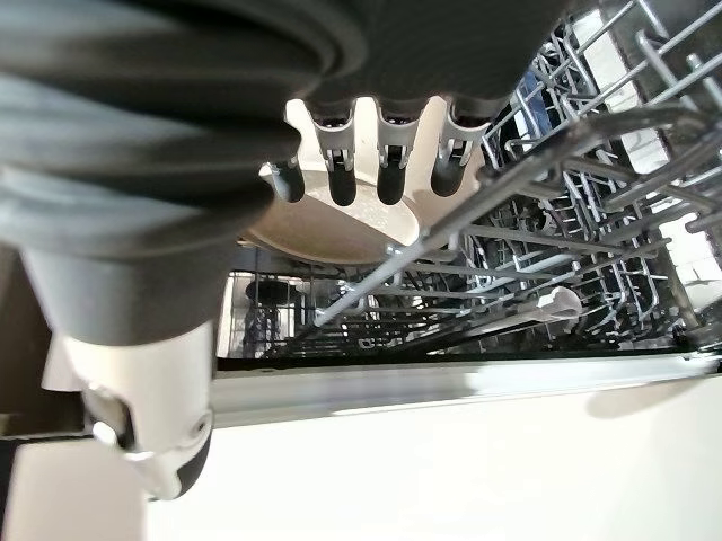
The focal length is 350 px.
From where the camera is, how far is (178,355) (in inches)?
2.67

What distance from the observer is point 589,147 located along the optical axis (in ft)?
0.217

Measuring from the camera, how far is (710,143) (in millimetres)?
85

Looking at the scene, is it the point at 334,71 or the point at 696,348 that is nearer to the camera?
the point at 334,71

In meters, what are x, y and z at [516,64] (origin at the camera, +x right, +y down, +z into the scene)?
(0.034, -0.044, 0.069)

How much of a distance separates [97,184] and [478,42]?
6.6cm

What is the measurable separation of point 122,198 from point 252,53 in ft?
0.084

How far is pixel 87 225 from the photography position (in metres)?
0.048

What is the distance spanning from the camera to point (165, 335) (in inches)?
2.51

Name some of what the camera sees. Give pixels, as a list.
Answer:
- wire tines (587, 225)

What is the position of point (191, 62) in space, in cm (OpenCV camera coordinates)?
(-1.8, -2.6, 4.2)

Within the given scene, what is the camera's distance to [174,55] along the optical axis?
0.133 ft

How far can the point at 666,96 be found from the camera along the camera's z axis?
16.3 cm

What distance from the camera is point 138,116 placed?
1.72 inches

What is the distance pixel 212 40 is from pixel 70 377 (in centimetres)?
14.5

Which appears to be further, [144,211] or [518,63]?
[518,63]

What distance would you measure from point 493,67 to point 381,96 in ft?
0.073
